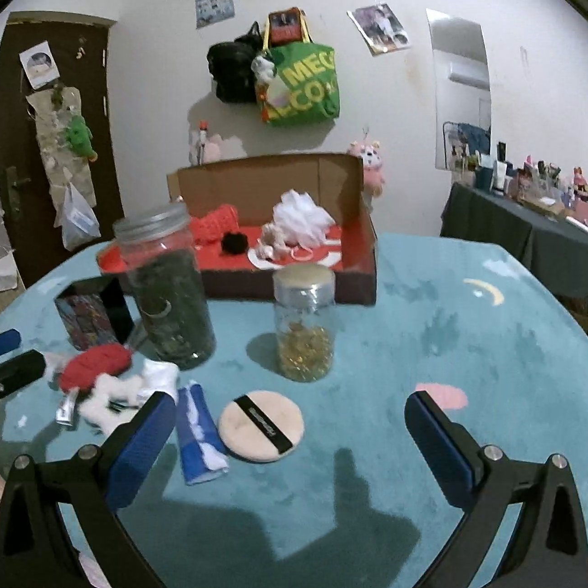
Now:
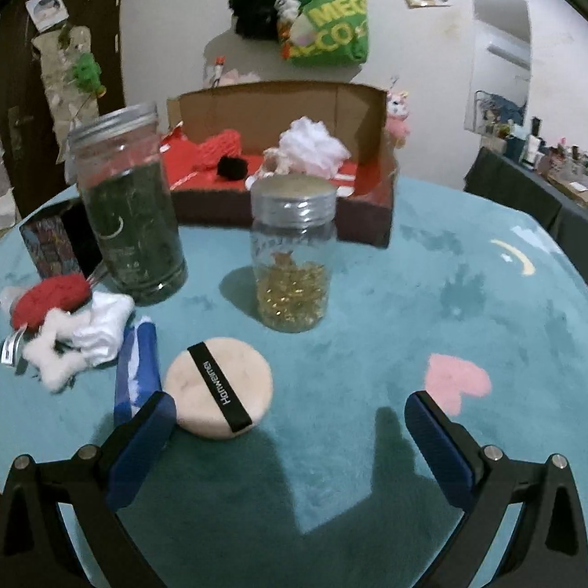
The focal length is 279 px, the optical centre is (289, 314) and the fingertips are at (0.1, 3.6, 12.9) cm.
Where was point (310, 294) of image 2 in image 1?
[320, 351]
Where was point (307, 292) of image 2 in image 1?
[318, 351]
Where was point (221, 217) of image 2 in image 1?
[237, 292]
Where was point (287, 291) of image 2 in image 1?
[303, 351]
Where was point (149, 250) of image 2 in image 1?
[189, 326]
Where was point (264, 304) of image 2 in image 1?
[286, 362]
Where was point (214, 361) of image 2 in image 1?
[257, 407]
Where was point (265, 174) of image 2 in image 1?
[265, 248]
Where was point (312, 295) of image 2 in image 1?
[322, 352]
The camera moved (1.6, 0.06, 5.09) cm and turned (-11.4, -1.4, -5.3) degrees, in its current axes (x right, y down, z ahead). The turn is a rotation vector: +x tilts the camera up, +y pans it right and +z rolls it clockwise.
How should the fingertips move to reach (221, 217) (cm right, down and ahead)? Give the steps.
Same point in image 1: (237, 292)
Lens distortion: too large to triangulate
Estimated depth ≈ 23.8 cm
Right of the camera ≈ -6.2 cm
Down from the camera ≈ -8.9 cm
From the fingertips = (right, down, depth) - fingertips = (-6.2, -8.9, 23.8) - (0.1, 3.6, 12.9) = (-6.3, -12.5, 10.9) cm
Is that point where the fingertips would close? no
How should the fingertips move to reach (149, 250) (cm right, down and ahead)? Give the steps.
Same point in image 1: (189, 326)
Lens distortion: too large to triangulate
Estimated depth ≈ 15.2 cm
Right of the camera ≈ -8.5 cm
Down from the camera ≈ -3.9 cm
From the fingertips = (right, down, depth) - fingertips = (-8.5, -3.9, 15.2) - (0.1, 3.6, 12.9) = (-8.6, -7.5, 2.3) cm
Is that point where the fingertips would close? no
